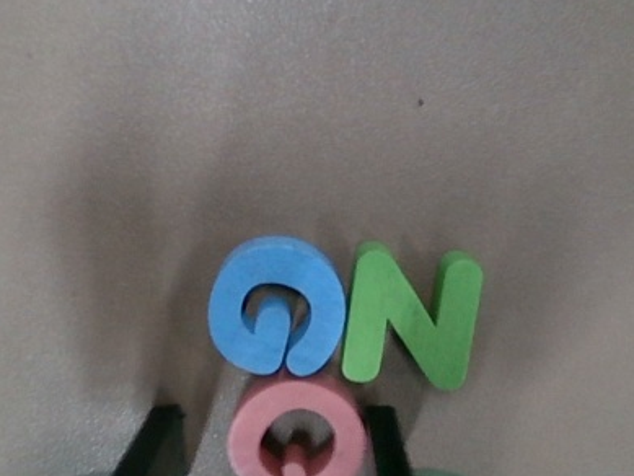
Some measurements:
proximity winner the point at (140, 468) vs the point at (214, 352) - the point at (140, 468)
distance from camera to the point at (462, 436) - 16 cm
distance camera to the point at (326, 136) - 14 cm
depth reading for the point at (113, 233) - 15 cm
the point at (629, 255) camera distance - 15 cm
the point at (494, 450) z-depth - 16 cm
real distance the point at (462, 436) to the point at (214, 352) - 7 cm
